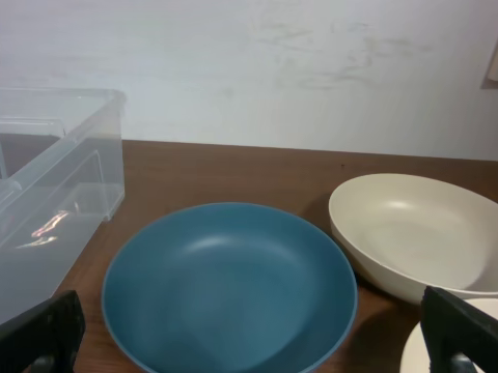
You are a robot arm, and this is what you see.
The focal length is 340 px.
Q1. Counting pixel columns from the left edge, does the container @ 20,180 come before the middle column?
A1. yes

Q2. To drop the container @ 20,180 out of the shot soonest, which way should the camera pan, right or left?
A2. right

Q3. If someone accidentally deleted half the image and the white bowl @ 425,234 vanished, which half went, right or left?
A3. right

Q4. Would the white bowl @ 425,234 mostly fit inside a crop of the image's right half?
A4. yes

